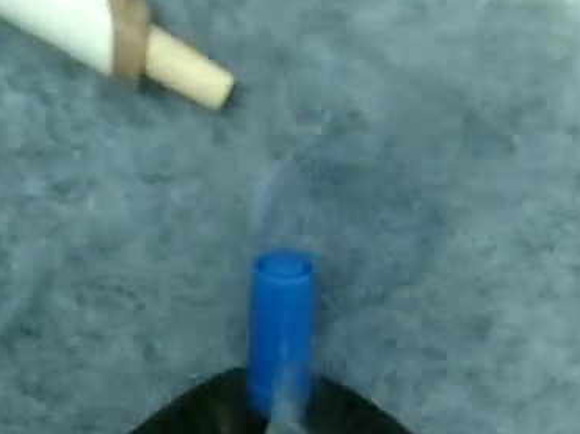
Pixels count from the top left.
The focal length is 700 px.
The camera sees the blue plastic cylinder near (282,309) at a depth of 108 millimeters.
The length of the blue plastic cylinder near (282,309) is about 22 millimeters.
